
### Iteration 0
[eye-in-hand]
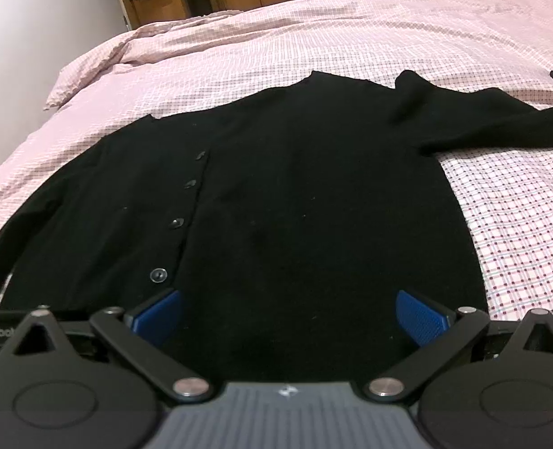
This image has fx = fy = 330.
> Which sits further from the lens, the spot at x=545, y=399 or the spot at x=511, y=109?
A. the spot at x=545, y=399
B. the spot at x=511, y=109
B. the spot at x=511, y=109
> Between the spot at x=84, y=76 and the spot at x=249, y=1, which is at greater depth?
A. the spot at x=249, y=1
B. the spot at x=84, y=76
A. the spot at x=249, y=1

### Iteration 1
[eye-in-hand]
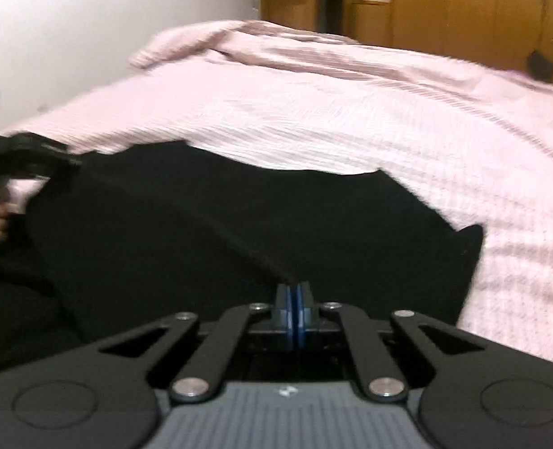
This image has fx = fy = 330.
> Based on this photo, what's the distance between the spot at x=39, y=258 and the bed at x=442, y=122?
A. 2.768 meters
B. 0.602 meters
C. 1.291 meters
B. 0.602 meters
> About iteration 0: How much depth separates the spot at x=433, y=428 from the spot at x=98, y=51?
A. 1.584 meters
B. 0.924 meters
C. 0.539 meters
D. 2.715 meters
B. 0.924 meters
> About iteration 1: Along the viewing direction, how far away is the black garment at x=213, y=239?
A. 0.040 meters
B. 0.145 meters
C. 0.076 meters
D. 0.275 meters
D. 0.275 meters
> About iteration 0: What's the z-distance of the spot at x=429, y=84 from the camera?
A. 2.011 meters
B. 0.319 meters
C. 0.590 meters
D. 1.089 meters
B. 0.319 meters
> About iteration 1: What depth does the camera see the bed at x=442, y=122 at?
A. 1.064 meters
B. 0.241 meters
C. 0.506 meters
C. 0.506 meters
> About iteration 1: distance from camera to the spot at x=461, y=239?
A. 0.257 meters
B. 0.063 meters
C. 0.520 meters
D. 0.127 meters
A. 0.257 meters
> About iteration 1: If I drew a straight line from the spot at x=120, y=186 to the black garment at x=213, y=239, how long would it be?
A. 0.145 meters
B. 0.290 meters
A. 0.145 meters
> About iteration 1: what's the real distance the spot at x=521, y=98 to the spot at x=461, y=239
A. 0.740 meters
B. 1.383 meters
A. 0.740 meters
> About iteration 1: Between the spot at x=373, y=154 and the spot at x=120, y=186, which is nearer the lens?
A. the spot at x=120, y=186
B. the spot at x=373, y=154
A. the spot at x=120, y=186
